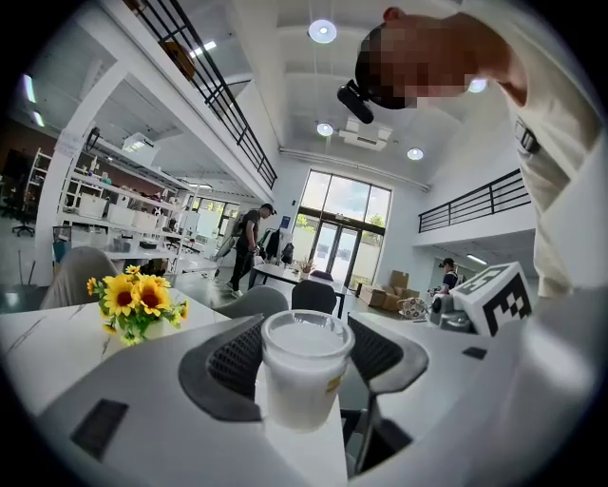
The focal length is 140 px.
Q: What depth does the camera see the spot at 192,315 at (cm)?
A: 38.7 centimetres
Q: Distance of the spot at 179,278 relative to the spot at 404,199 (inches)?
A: 283.4 inches
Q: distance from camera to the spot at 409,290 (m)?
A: 4.229 metres
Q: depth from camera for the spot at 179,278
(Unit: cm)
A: 204.0 centimetres
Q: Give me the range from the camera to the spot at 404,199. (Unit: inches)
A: 192.1 inches
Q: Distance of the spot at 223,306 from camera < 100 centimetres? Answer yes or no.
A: Yes
